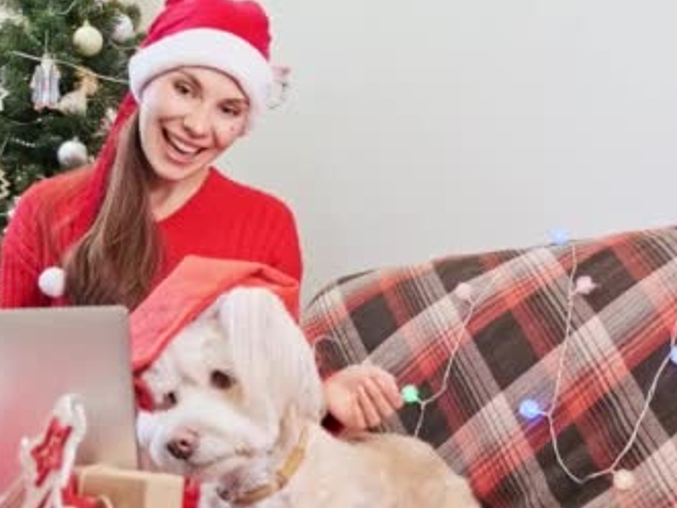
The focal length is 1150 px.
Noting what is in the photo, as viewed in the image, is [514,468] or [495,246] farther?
[495,246]

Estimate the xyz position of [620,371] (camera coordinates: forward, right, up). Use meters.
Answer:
(1.71, 0.42, -0.17)

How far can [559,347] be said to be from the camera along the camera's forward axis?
1782 millimetres

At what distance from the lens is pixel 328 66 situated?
287 cm

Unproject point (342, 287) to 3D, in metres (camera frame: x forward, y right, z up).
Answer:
(2.08, 0.01, -0.06)

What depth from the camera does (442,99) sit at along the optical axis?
2604 millimetres

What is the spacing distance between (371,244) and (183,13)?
1.21 metres

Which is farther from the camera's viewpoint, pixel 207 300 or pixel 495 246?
pixel 495 246

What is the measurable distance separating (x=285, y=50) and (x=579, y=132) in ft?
3.07

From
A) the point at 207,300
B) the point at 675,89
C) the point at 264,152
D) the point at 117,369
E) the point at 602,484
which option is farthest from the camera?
the point at 264,152

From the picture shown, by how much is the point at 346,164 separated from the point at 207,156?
1.28 meters

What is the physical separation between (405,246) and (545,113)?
1.52ft

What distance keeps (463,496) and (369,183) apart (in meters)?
1.18

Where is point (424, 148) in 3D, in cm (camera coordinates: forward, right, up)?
(263, 20, 24)

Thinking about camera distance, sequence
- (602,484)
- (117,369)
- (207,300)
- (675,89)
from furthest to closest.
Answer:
1. (675,89)
2. (602,484)
3. (207,300)
4. (117,369)

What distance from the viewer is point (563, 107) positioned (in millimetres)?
2373

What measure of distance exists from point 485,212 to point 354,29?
616mm

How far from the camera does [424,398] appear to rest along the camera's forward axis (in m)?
1.86

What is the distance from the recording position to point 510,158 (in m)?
2.46

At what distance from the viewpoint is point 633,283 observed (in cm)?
176

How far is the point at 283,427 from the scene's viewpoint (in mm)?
1181

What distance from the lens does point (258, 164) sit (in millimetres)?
3035

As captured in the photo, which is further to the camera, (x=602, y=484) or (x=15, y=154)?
(x=15, y=154)
